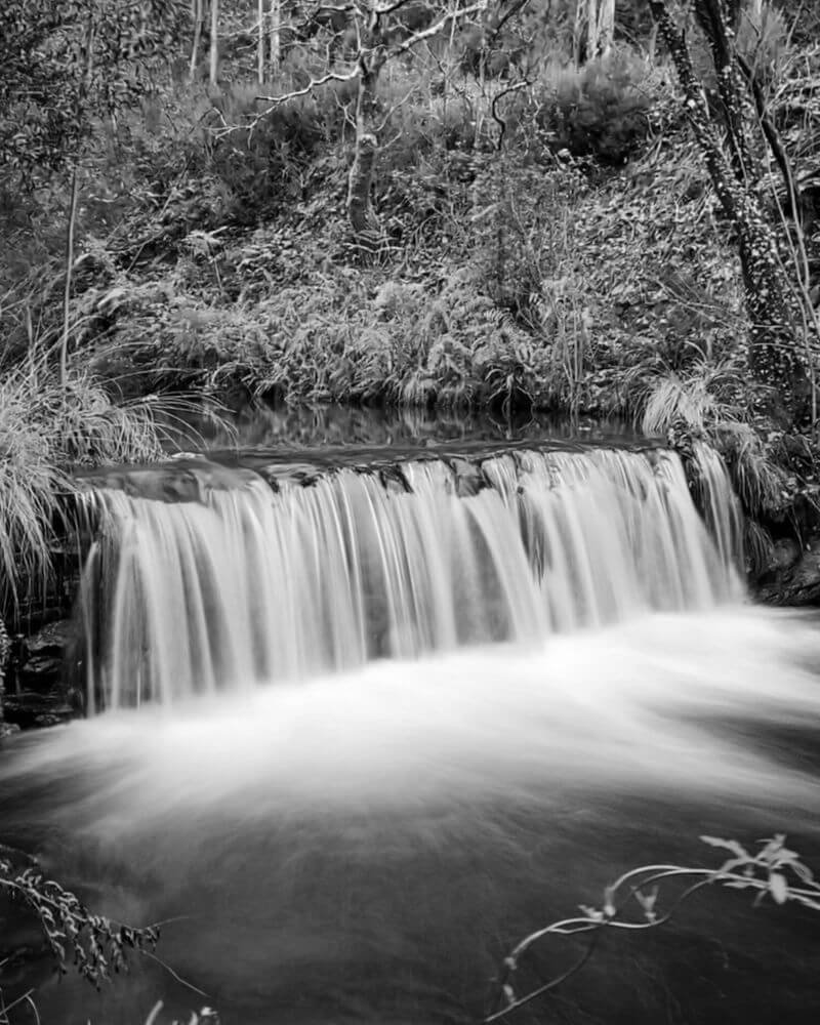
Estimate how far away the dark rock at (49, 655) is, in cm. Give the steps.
Endpoints: (49, 623), (49, 689)
Actual size ≈ 32.6 cm
Apparent size = 689 − 623 = 66 px
Focal length ≈ 850 px
Depth = focal length × actual size ÷ apparent size = 850 × 32.6 ÷ 66 = 419.8 cm
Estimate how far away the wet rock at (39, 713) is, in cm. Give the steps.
Endpoints: (3, 719), (75, 709)
Actual size ≈ 36.0 cm
Apparent size = √((75 − 3)² + (719 − 709)²) = 73 px
Depth = focal length × actual size ÷ apparent size = 850 × 36.0 ÷ 73 = 419.2 cm
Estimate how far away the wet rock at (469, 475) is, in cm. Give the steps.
Endpoints: (462, 459), (471, 496)
Actual size ≈ 25.8 cm
Apparent size = √((471 − 462)² + (496 − 459)²) = 38 px
Depth = focal length × actual size ÷ apparent size = 850 × 25.8 ÷ 38 = 577.1 cm
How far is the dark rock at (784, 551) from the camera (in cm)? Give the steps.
Endpoints: (786, 537), (786, 569)
Actual size ≈ 23.9 cm
Apparent size = 569 − 537 = 32 px
Depth = focal length × actual size ÷ apparent size = 850 × 23.9 ÷ 32 = 634.8 cm
